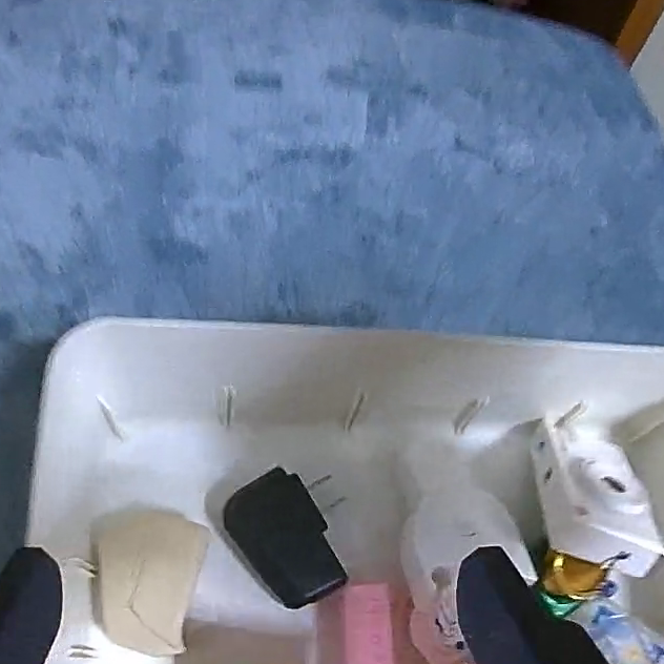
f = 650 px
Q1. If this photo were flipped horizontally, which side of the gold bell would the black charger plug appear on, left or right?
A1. Right.

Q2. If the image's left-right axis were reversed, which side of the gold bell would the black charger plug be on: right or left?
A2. Right.

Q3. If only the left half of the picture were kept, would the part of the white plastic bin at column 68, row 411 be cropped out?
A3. No.

